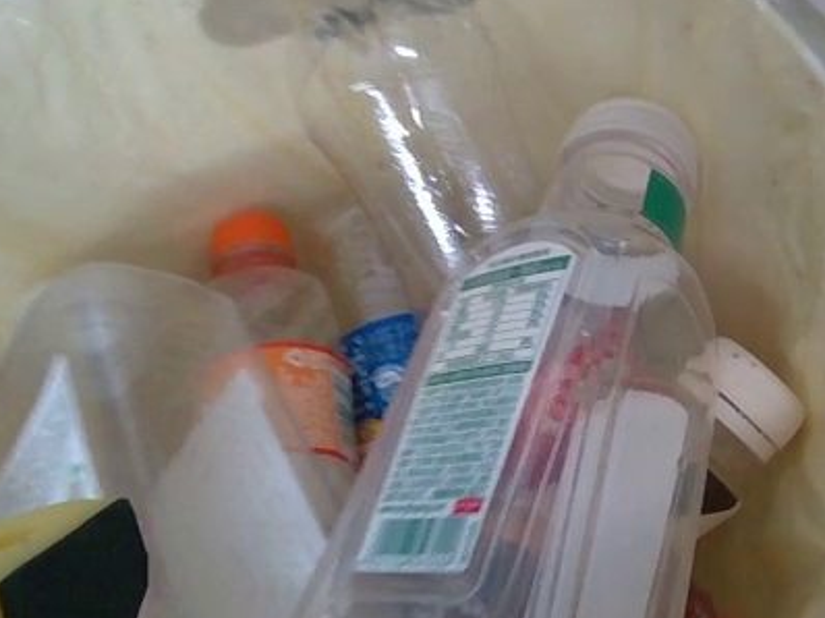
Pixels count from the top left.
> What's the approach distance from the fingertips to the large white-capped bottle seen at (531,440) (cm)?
4.8
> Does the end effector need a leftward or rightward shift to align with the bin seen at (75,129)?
left
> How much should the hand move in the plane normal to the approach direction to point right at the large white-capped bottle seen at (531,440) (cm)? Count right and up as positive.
[-0.1, -2.5]
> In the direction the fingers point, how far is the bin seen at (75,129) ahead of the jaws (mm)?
146
